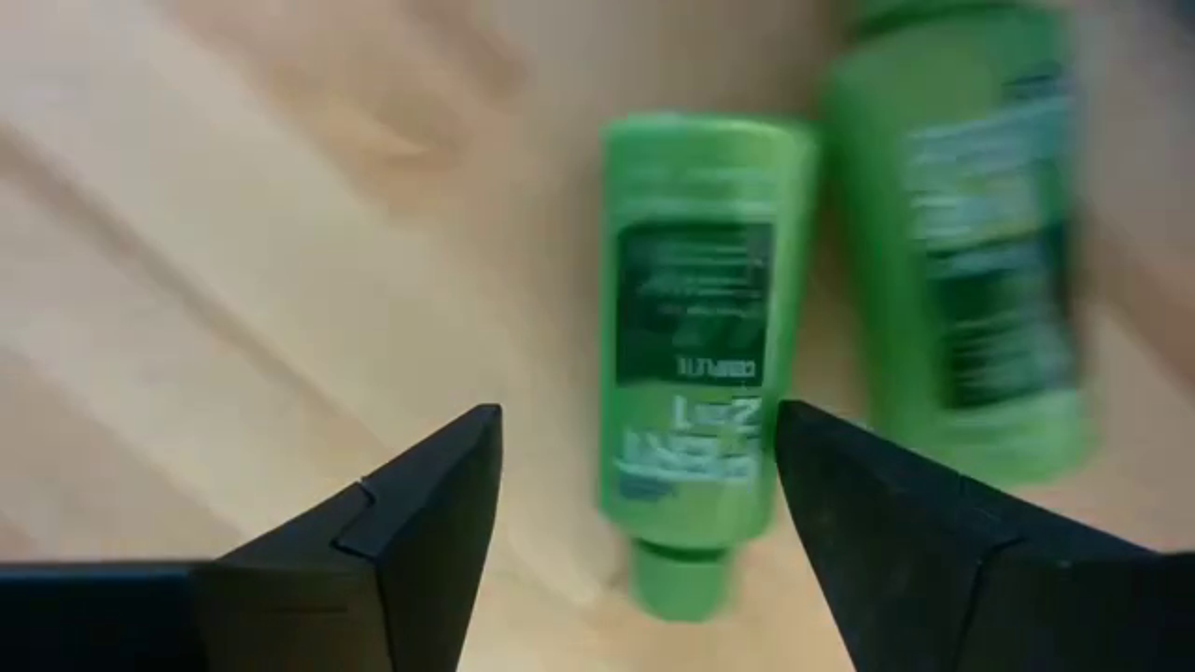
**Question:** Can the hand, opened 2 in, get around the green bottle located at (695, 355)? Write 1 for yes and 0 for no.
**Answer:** 1

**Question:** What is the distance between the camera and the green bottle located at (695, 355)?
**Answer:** 10.4 cm

